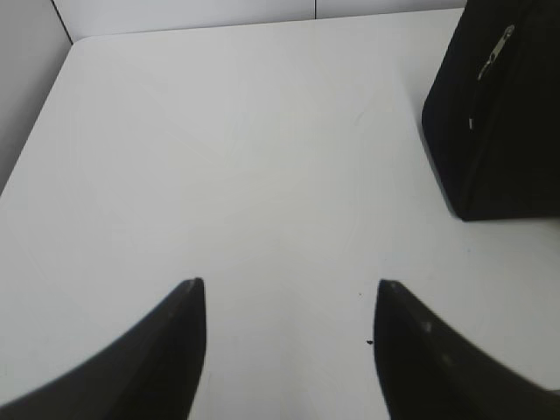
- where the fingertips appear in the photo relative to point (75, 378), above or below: Above
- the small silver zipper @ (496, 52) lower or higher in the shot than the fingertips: Higher
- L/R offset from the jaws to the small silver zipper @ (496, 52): Right by 14.7 centimetres
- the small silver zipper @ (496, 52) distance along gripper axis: 22.1 centimetres
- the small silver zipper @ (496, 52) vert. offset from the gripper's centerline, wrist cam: Up by 6.2 centimetres
